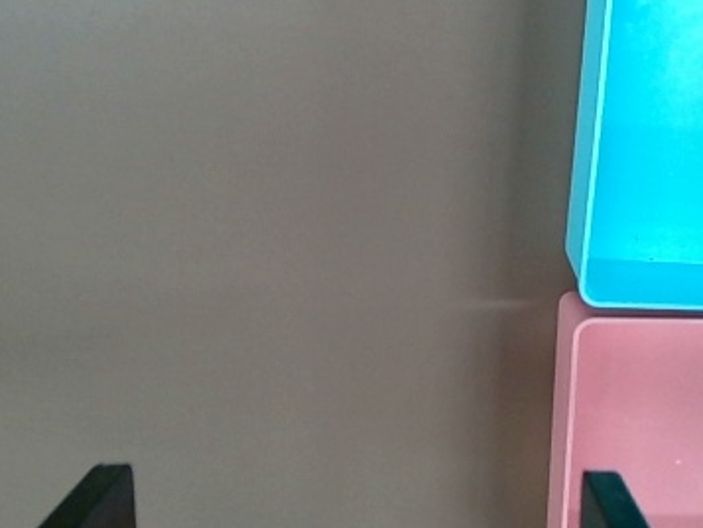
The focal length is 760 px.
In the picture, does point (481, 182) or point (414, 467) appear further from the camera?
point (414, 467)

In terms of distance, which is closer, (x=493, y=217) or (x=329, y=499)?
(x=493, y=217)

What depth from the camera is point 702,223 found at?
0.611m

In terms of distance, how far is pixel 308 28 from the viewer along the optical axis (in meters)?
0.594

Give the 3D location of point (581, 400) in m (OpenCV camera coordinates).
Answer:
(0.200, 0.118, 0.654)

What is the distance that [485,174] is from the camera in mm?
612

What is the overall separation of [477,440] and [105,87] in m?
0.429

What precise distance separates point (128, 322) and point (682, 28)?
0.515 meters

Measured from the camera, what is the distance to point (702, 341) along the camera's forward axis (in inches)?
24.91

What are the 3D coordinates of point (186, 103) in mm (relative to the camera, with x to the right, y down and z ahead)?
(-132, -129, 616)

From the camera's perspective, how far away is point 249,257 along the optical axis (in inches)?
25.33

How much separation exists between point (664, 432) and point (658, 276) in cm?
15.6

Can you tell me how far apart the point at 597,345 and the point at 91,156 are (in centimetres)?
44.9

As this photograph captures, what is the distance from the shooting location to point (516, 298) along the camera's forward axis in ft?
2.085

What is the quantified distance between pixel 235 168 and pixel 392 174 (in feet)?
0.420

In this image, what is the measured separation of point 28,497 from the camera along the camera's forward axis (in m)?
0.713

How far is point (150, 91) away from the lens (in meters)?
0.616

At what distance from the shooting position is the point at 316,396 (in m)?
0.670

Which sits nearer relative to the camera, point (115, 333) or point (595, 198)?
point (595, 198)

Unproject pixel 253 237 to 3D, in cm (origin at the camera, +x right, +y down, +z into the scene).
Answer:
(-8.0, -2.3, 63.9)

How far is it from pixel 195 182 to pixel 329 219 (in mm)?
113
